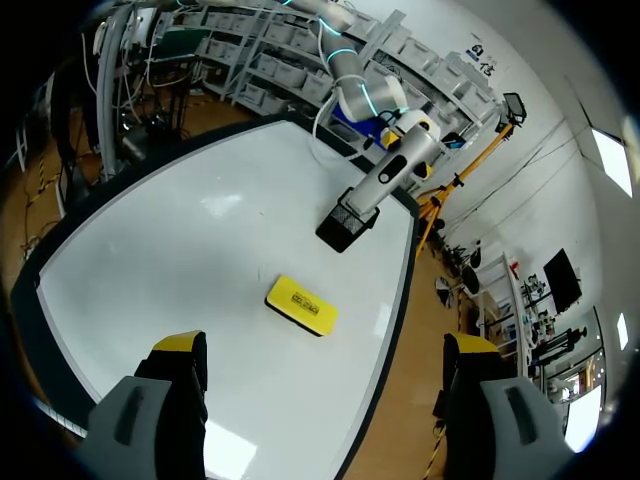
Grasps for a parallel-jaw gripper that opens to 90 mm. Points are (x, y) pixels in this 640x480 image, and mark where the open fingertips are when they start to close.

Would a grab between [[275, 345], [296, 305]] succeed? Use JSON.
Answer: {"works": false, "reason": "finger_hits_object"}

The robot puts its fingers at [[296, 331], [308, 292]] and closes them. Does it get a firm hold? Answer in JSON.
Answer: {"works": true}

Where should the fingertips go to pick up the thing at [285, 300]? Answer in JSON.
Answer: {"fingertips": [[300, 339], [312, 290]]}

